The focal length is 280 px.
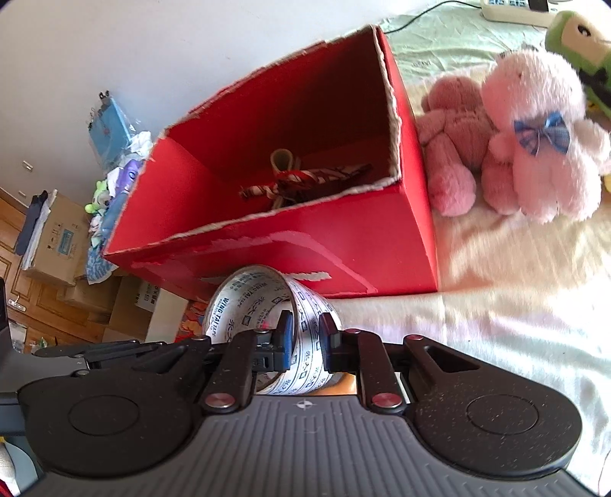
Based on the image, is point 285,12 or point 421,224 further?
point 285,12

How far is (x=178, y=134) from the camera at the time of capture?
329 mm

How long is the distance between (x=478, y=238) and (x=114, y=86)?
1010 mm

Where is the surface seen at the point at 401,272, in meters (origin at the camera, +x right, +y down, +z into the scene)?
(0.061, 0.015, 0.174)

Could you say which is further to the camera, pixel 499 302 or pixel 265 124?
pixel 265 124

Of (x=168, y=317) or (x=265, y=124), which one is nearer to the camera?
(x=265, y=124)

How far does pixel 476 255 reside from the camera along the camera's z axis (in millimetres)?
195

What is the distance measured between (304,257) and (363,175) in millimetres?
155

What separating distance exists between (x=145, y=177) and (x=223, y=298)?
221 mm

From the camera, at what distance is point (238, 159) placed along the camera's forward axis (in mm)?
370

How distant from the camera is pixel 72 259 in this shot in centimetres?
94.1

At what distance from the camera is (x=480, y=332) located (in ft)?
0.556

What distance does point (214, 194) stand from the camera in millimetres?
405

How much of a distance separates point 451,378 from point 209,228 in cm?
13.8

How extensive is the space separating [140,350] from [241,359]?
142mm

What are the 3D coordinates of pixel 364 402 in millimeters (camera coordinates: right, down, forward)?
(13, 35, 56)

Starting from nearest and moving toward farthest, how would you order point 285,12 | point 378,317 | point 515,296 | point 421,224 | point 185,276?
1. point 421,224
2. point 515,296
3. point 378,317
4. point 185,276
5. point 285,12

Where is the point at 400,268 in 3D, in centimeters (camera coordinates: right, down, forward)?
(5.9, 1.3, 17.0)

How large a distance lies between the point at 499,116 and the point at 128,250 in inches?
12.01

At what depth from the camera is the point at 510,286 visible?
169mm

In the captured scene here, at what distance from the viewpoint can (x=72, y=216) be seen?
0.958 m

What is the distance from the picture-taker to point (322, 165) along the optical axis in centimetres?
33.1

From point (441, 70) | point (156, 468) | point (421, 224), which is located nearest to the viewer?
point (156, 468)
